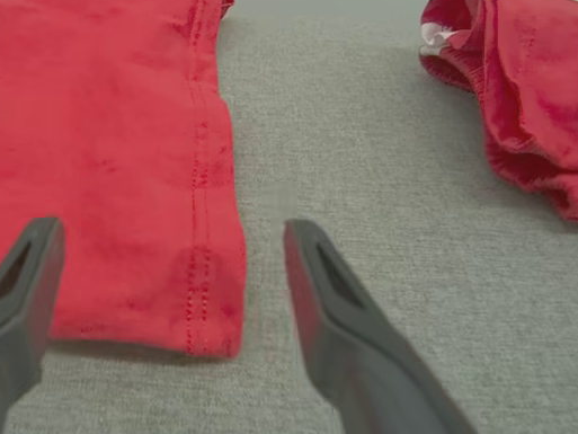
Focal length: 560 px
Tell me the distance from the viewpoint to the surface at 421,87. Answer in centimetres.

32.3

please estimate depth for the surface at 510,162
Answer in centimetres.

25.3

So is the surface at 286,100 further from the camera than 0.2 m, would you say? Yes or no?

Yes.

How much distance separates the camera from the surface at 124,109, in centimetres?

24.9

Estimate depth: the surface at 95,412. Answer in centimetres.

16.0

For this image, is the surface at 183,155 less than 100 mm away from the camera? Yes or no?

No.

